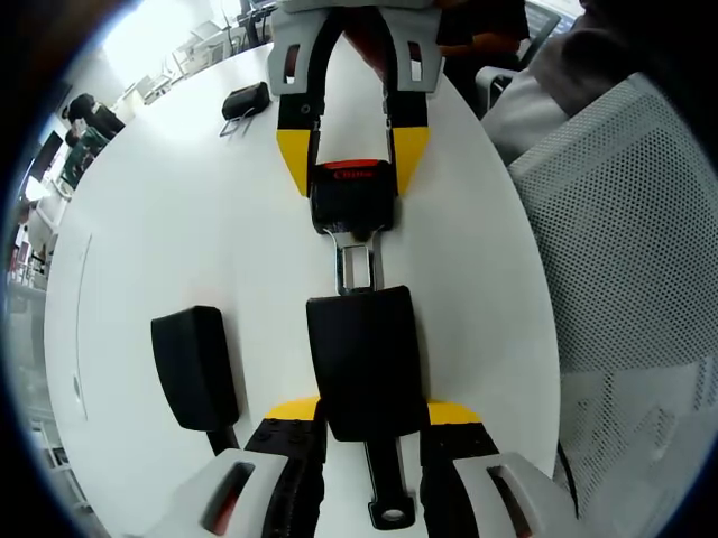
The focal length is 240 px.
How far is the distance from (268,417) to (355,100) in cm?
25.7

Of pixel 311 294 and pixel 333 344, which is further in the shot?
pixel 311 294

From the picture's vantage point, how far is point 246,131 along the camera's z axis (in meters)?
0.175

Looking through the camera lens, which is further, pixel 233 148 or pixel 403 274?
pixel 233 148

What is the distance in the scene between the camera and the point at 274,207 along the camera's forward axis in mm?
152

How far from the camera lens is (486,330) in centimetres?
13.2

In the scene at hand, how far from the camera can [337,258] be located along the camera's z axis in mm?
138

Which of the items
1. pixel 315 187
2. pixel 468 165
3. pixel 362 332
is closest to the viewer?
pixel 362 332

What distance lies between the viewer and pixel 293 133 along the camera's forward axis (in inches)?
4.41

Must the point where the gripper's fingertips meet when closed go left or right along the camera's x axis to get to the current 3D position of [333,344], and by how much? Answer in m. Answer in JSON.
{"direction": "left", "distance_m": 0.020}

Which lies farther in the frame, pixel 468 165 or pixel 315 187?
pixel 468 165

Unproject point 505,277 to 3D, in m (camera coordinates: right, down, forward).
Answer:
(0.089, -0.005, 0.139)

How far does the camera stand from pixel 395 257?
14.3 centimetres

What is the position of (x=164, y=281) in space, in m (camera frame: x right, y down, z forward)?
(-0.167, -0.003, 0.141)

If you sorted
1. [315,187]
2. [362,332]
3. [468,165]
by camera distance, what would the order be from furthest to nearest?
[468,165] > [315,187] > [362,332]

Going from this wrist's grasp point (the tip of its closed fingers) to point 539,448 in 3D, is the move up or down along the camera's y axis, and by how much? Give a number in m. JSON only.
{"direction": "down", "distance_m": 0.061}

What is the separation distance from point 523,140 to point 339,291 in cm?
21.2

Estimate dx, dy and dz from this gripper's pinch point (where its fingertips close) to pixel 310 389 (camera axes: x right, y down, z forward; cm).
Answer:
(-3.8, 0.1, 1.0)

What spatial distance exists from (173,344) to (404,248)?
0.153 meters

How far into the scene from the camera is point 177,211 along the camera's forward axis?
156mm

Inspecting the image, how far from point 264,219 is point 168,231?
0.105 metres

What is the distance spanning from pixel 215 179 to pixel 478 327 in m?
0.234

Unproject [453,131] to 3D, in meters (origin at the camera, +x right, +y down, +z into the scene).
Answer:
(0.075, -0.136, 0.170)

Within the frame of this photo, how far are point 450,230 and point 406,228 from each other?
2.9cm

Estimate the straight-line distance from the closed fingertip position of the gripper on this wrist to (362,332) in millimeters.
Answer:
41

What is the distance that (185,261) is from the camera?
0.145m

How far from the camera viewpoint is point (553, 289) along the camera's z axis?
0.155 meters
